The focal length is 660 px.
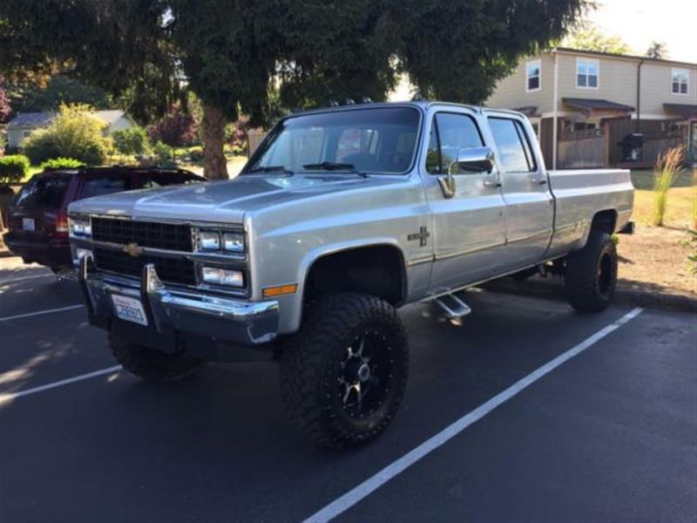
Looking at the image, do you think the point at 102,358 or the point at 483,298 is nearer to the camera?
the point at 102,358

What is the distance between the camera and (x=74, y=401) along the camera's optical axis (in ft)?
16.0

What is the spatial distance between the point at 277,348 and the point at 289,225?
77 centimetres

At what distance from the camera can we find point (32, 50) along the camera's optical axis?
32.5ft

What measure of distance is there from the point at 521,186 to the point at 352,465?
3.06 m

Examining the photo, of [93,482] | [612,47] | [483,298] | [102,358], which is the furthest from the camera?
[612,47]

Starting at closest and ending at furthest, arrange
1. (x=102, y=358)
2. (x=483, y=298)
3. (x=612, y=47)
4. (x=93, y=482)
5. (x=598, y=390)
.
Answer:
(x=93, y=482) → (x=598, y=390) → (x=102, y=358) → (x=483, y=298) → (x=612, y=47)

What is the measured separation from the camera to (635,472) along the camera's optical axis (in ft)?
12.1

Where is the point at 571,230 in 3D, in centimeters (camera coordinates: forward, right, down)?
(666, 225, -31)

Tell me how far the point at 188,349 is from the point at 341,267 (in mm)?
1104

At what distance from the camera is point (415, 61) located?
369 inches

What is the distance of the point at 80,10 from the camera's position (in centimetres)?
918

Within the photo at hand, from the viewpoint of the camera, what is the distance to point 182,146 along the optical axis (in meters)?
51.0

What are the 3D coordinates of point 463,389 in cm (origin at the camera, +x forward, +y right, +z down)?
(504, 88, 97)

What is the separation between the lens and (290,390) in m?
3.74

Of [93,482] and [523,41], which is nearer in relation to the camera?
[93,482]

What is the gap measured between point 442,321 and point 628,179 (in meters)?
2.88

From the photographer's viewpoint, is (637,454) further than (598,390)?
No

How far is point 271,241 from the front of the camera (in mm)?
3473

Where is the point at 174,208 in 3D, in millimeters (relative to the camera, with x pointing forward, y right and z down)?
(3770, -991, -301)

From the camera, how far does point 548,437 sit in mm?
4145

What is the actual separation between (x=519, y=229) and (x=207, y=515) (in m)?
3.59

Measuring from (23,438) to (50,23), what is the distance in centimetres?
677
